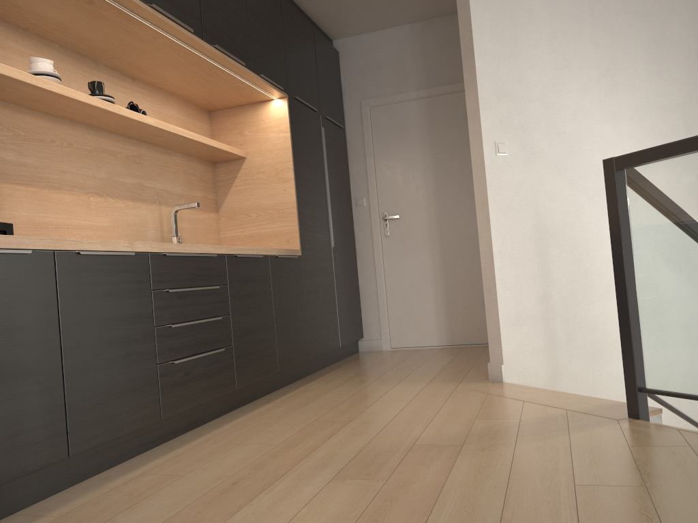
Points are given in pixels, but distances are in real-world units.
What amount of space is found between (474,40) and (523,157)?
2.28ft

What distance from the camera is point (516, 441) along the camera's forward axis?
2.14m

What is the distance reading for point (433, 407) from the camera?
2.79 m

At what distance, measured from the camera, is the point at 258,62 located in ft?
12.0

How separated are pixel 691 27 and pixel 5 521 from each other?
4.75m

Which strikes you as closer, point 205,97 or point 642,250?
point 642,250

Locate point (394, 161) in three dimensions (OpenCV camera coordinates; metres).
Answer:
(0.38, -0.84, 5.07)

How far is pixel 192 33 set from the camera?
2981mm

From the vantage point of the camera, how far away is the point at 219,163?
4203 millimetres

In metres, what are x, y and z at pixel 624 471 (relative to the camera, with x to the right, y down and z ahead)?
(0.80, 0.61, 1.75)

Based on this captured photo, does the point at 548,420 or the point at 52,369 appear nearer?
the point at 52,369

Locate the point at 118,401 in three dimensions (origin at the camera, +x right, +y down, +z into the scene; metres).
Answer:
(-0.86, 0.52, 2.25)

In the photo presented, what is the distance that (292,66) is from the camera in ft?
13.7

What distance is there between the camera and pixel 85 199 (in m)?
3.01

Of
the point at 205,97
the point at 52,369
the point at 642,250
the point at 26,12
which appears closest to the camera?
the point at 52,369

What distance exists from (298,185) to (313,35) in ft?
4.39

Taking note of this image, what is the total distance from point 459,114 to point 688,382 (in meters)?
3.23

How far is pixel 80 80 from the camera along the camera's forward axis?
3.04 metres

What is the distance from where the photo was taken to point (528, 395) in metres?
2.85

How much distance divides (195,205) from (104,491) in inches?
72.5

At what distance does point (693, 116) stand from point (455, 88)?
1.73 metres

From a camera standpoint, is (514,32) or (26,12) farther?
(514,32)

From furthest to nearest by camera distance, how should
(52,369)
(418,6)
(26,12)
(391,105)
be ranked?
(391,105) > (418,6) > (26,12) > (52,369)
